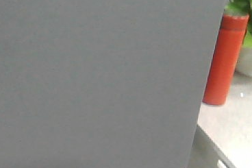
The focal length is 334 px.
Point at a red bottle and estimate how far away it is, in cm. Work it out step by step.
Pixel: (225, 58)
Edges: (213, 105), (236, 15)
Span in the image = √((236 − 213)² + (105 − 15)²) = 93 px
Actual span ≈ 22.5 cm
Depth = focal length × actual span ÷ span in the image = 334 × 22.5 ÷ 93 = 80.8 cm
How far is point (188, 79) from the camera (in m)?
0.52
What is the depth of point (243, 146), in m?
0.74
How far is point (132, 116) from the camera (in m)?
0.53
